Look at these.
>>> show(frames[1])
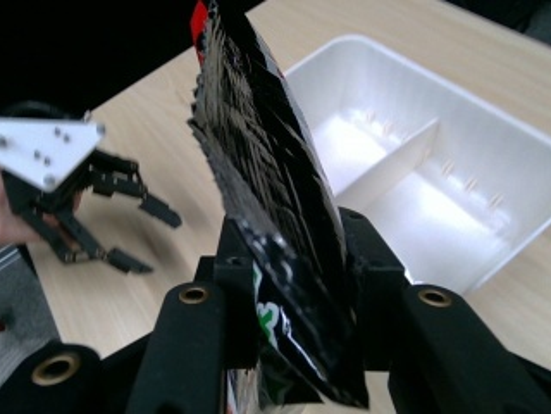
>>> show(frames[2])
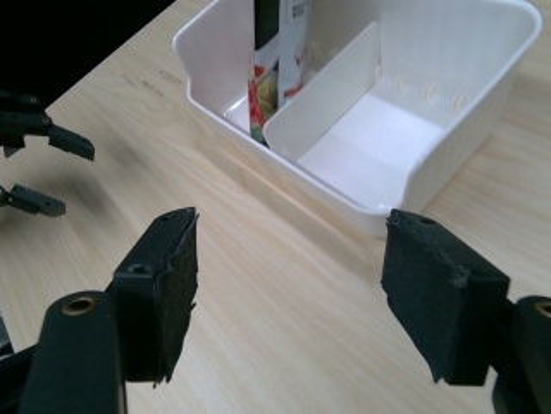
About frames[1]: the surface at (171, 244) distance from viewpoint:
0.384 m.
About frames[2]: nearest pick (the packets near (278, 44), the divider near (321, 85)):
The packets.
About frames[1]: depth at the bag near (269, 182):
0.081 m.
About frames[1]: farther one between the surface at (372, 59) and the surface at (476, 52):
The surface at (476, 52).
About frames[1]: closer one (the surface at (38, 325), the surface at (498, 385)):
The surface at (498, 385).
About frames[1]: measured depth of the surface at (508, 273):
0.318 m.
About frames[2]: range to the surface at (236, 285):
0.279 m.
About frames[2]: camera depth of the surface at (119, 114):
0.434 m.
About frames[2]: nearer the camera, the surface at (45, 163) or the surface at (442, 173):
The surface at (442, 173).
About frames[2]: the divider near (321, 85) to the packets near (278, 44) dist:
0.060 m.
